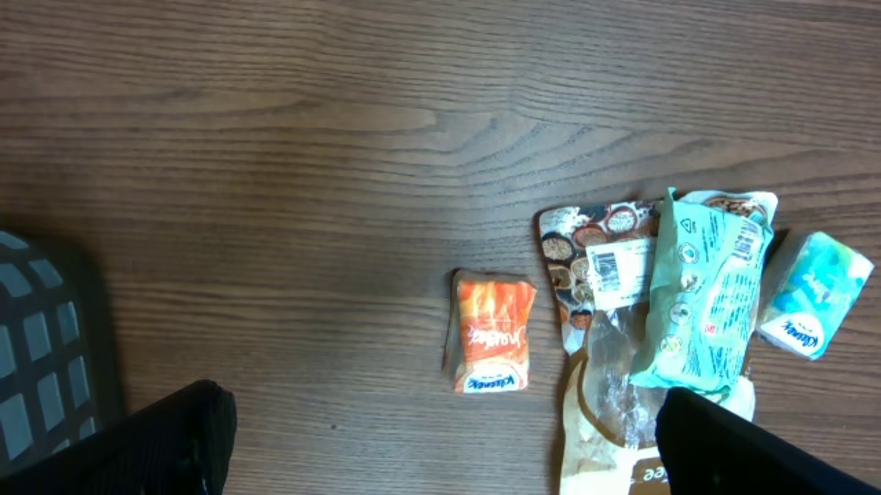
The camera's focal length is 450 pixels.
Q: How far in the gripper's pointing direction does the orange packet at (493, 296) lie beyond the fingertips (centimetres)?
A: Looks like 16.3 centimetres.
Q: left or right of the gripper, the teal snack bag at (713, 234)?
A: Right, no doubt.
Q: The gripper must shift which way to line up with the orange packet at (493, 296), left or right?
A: Right!
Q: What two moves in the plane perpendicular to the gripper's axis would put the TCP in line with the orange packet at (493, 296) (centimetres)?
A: The sideways and vertical offset from the gripper's axis to the orange packet at (493, 296) is 3.2 centimetres right and 7.5 centimetres down.
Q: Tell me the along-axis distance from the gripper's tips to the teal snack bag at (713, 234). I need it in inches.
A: 6.7 inches forward.
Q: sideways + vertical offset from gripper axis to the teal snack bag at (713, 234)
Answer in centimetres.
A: The gripper should go 16.1 centimetres right and 3.6 centimetres down.
